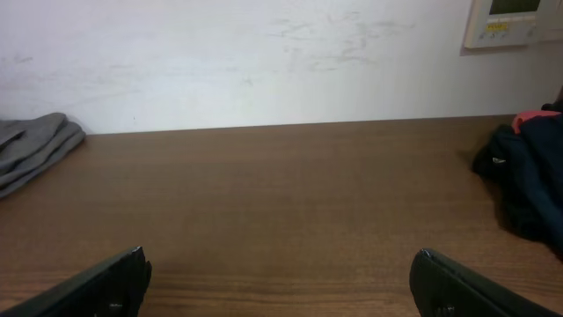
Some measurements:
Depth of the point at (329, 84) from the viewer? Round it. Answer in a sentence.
Relative to the camera, the point at (329, 84) sits at a depth of 59 cm.
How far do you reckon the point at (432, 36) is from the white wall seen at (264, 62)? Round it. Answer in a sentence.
The segment joining the point at (432, 36) and the white wall seen at (264, 62) has a length of 32 cm.
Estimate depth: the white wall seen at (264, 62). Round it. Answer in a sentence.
The camera sees the white wall seen at (264, 62) at a depth of 57 cm.
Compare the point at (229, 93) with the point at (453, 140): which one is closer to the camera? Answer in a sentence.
Of the point at (229, 93) and the point at (453, 140), the one in front from the camera's view is the point at (453, 140).
